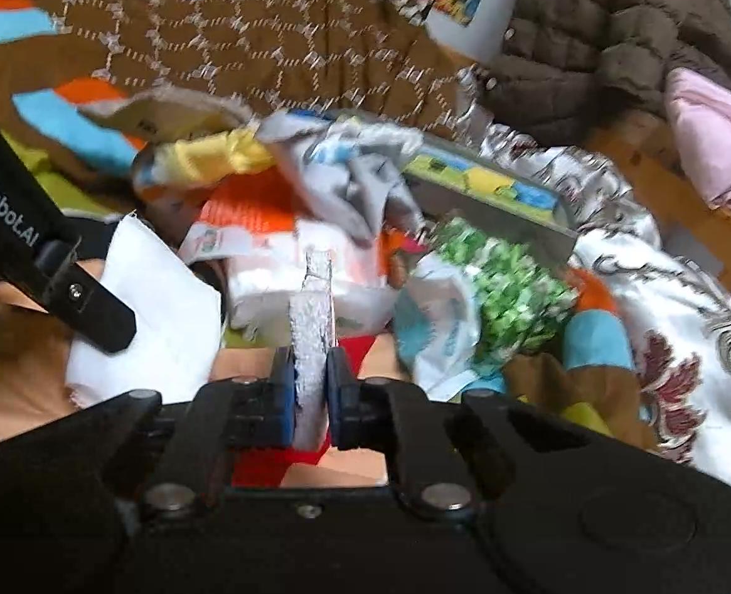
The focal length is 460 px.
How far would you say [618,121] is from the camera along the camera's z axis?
739 mm

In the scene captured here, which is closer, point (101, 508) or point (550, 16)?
point (101, 508)

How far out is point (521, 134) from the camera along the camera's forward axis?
0.91 metres

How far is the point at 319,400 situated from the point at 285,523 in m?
0.07

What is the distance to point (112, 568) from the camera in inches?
1.60

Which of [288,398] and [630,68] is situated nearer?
[288,398]

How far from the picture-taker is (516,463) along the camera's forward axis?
66 mm

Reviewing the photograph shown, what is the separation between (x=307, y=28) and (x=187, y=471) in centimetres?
86.3

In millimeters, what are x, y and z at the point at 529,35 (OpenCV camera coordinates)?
(394, -588, 903)

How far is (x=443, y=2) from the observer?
110.1cm

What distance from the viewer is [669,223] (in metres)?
0.56

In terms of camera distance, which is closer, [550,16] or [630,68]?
[630,68]

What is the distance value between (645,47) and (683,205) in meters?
0.34

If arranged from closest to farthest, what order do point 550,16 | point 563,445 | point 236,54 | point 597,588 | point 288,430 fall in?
point 597,588, point 563,445, point 288,430, point 236,54, point 550,16

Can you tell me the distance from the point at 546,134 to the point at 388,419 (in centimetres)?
93.0

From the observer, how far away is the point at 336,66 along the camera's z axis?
2.450 feet

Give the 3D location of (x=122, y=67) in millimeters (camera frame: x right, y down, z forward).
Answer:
(-294, -278, 463)

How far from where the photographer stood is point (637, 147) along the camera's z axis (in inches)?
27.82

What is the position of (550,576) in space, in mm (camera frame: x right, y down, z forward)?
(22, 32, 43)

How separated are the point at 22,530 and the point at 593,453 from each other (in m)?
0.08

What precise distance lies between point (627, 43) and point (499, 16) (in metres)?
0.55

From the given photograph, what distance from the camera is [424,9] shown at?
3.662 ft

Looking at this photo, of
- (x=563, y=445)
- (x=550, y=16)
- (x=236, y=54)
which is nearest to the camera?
(x=563, y=445)
